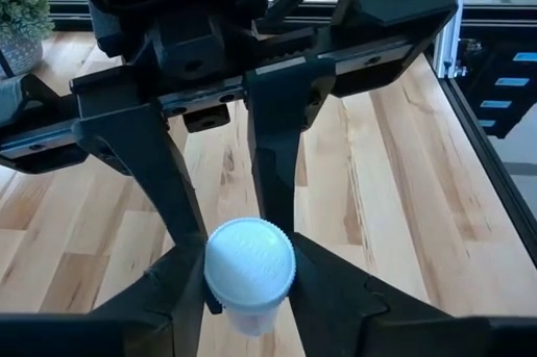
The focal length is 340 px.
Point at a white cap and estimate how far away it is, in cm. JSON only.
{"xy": [249, 264], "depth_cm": 9.2}
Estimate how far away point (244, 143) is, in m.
0.381
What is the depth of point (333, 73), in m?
0.116
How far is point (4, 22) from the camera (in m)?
0.409
